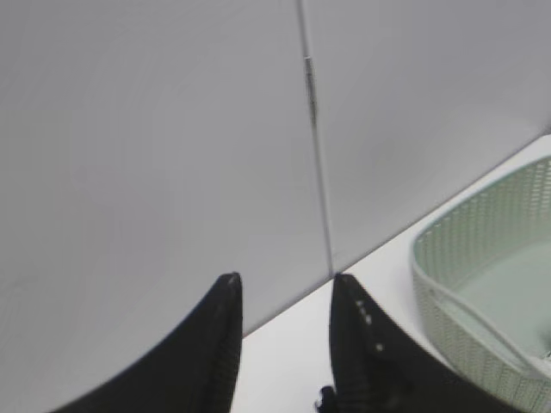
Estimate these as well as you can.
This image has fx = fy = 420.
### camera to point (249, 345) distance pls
Close to 37.4 cm.

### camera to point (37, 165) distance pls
Close to 23.2 cm.

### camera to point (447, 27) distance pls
Close to 37.9 cm.

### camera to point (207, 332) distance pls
Close to 8.6 cm.

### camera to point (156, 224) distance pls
Close to 29.3 cm.

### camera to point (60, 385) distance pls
Close to 30.4 cm.

